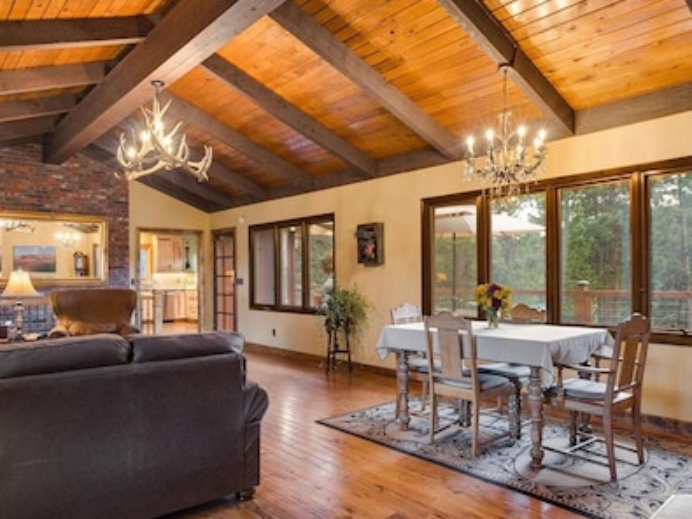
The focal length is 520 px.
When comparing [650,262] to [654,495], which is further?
[650,262]

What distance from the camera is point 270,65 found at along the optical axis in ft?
16.7

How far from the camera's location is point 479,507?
2.73 meters

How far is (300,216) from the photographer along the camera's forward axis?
25.2ft

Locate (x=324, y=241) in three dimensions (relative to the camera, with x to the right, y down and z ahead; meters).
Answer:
(-0.33, -0.24, 7.41)

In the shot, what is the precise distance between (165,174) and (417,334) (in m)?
5.87

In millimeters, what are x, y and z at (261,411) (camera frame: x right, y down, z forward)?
(-453, 808, 2702)

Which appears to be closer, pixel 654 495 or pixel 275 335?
pixel 654 495

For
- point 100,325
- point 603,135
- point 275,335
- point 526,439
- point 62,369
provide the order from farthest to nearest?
point 275,335 → point 100,325 → point 603,135 → point 526,439 → point 62,369

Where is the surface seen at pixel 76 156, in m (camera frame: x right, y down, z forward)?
(-4.08, -1.53, 7.66)

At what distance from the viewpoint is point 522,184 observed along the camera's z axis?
204 inches

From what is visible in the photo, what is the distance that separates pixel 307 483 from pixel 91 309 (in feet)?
13.0

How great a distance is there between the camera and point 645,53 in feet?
13.4

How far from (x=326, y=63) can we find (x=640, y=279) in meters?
3.24

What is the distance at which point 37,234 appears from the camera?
724 centimetres

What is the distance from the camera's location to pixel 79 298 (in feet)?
18.9

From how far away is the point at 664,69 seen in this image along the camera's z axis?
419 cm

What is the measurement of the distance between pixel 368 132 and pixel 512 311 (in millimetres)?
2561

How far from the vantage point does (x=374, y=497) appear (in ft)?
9.23

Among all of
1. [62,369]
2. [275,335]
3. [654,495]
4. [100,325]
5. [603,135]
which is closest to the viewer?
[62,369]

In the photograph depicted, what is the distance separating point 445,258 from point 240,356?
368 centimetres

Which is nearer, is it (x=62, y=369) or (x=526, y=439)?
(x=62, y=369)

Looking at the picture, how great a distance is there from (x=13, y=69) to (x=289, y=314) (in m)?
4.70
